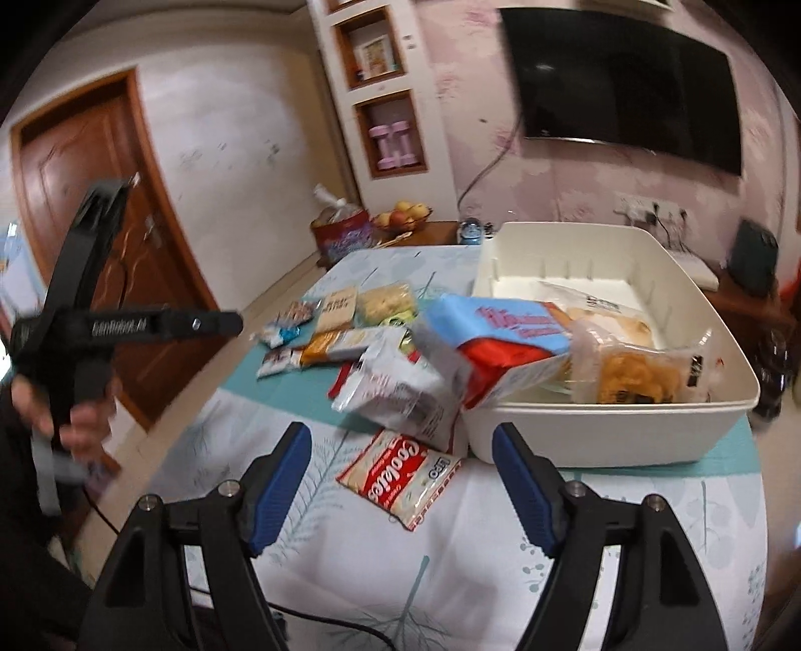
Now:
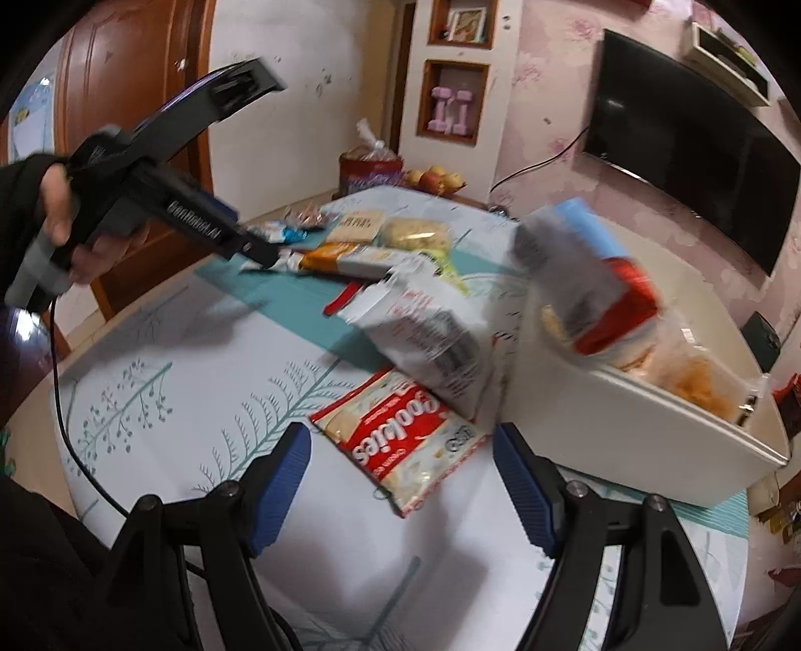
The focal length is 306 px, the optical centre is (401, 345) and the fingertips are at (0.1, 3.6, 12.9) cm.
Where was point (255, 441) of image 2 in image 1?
[304, 507]
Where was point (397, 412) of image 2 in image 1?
[391, 460]
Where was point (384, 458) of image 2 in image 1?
[388, 495]
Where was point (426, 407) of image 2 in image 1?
[410, 451]
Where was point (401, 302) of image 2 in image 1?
[370, 386]
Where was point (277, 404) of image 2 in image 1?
[313, 476]
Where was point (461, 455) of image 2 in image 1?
[444, 478]
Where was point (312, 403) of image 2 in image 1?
[336, 468]
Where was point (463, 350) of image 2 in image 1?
[424, 405]
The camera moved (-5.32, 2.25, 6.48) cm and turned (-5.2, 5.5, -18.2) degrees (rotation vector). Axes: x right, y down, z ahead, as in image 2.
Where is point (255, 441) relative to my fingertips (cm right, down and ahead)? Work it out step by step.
Same point in image 1: (304, 507)
Lens distortion: too large to triangulate
Depth by eye ~ 16.3 cm
Right of the camera ~ -8.9 cm
Down from the camera ~ 5.8 cm
From the fingertips = (right, down, depth) - fingertips = (-8.9, 5.8, 16.3) - (0.1, 3.6, 12.9) = (-9.0, 2.2, 3.4) cm
Between the fingers? no
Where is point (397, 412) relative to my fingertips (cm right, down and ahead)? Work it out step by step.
Same point in image 1: (391, 460)
Lens distortion: small
Without the rotation = (391, 460) rotated by (5.2, -5.5, 18.2) degrees = (332, 418)
Disparity in x = 332 - 397 = -65 px
Pixels from centre = 332 - 401 = -69 px
Depth = (focal length * move right - pixels from centre * move ahead) / disparity = (306 * (-5.32) - (-69) * 6.48) / (-65) = (-1627.92 - (-447.12)) / (-65) = -1180.8 / (-65) = 18.2 cm
Right of the camera = (x - centre x) * depth / focal length = (397 - 401) * 18.2 / 306 = -0.2 cm
Down from the camera = (y - centre y) * depth / focal length = (412 - 345) * 18.2 / 306 = 4.0 cm
From the fingertips = (right, down, depth) - fingertips = (-0.2, 4.0, 18.2) - (0.1, 3.6, 12.9) = (-0.3, 0.4, 5.3) cm
Between the fingers? no
